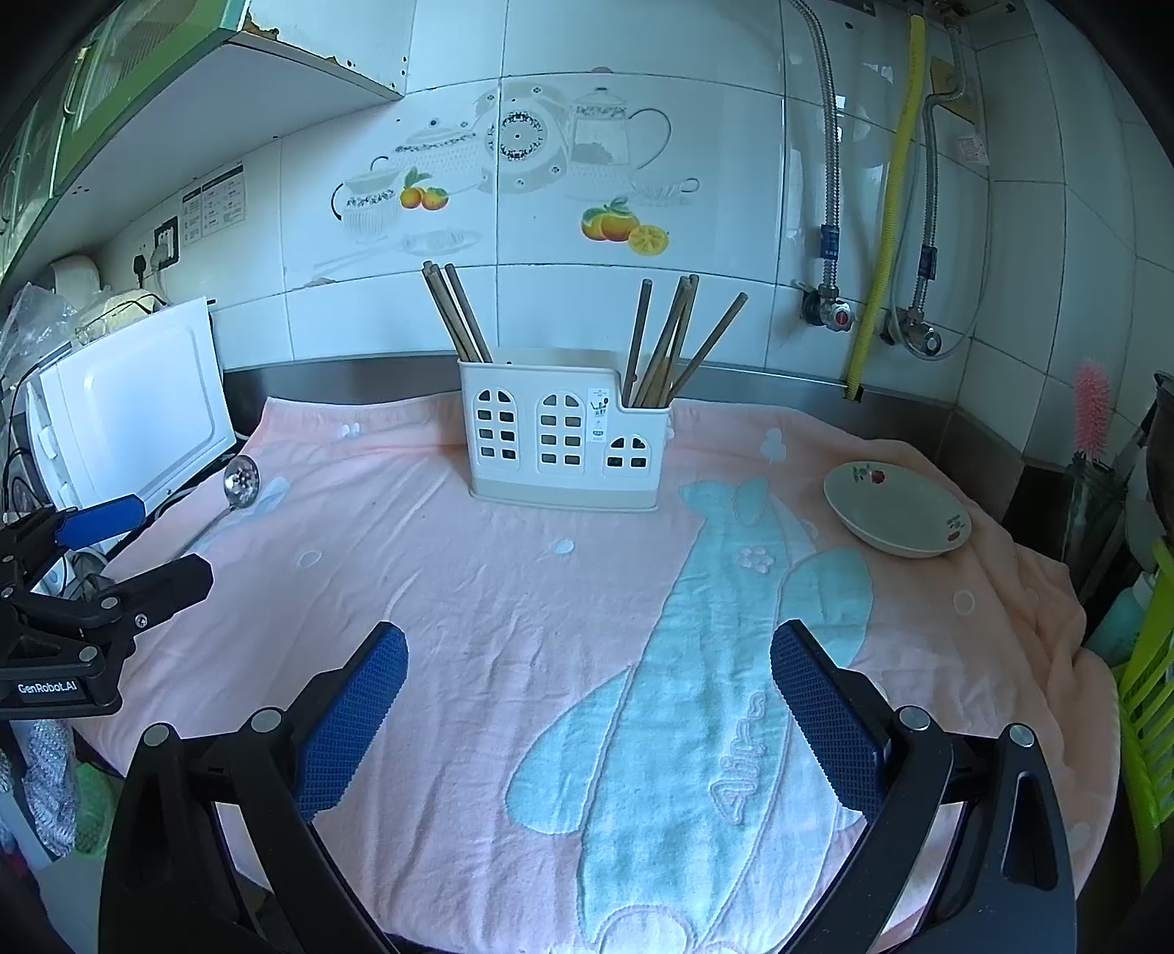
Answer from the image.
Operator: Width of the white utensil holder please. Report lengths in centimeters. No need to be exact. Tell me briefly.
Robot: I'd say 19 centimeters.
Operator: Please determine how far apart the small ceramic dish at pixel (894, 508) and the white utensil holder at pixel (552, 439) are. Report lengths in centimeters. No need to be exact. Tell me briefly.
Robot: Roughly 40 centimeters.
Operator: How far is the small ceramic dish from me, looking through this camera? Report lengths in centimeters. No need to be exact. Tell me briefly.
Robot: About 44 centimeters.
